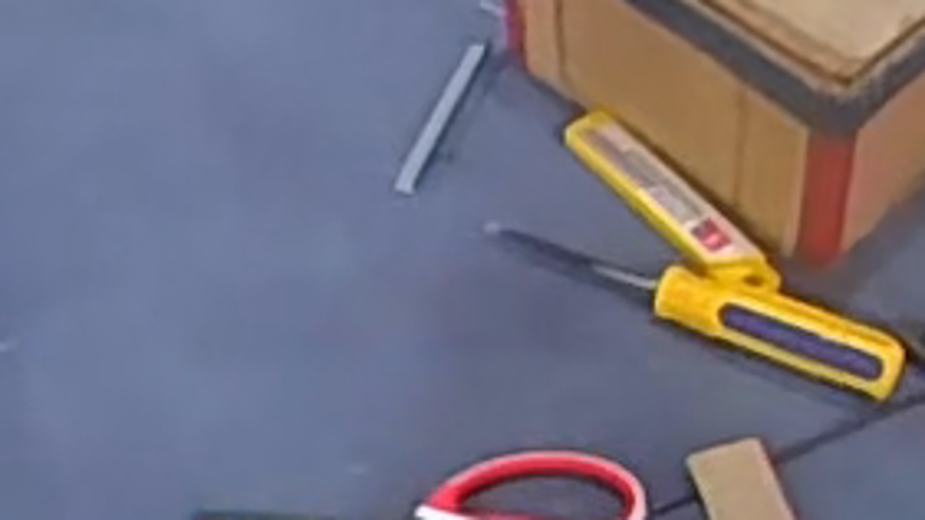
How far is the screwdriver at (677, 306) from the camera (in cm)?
86.2
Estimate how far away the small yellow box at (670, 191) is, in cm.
89.3
